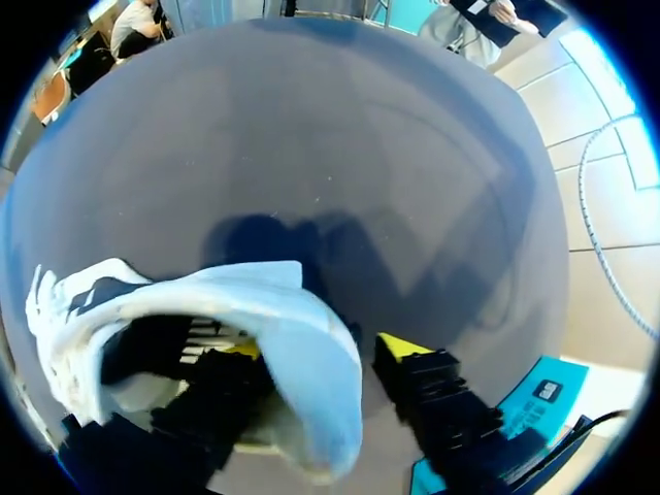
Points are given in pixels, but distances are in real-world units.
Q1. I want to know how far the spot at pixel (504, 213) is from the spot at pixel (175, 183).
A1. Straight line: 36.0 centimetres.

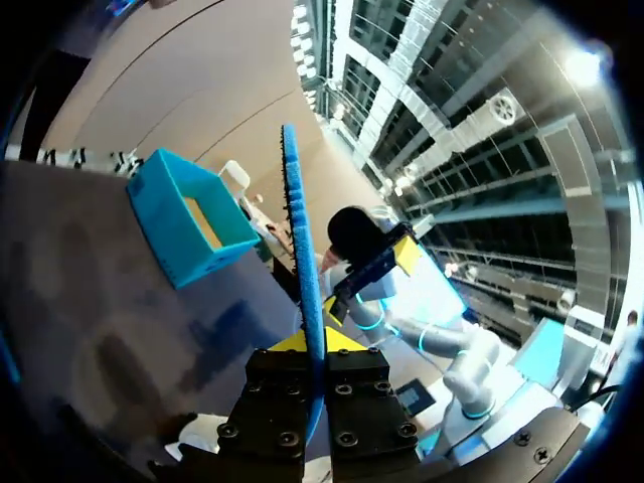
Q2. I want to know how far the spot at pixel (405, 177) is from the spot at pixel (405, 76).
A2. Straight line: 320.7 centimetres.

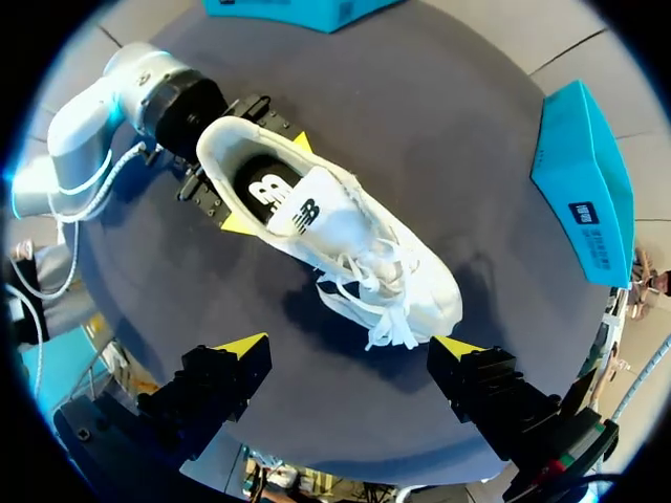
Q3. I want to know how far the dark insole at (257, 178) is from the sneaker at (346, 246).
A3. Straight line: 11.5 centimetres.

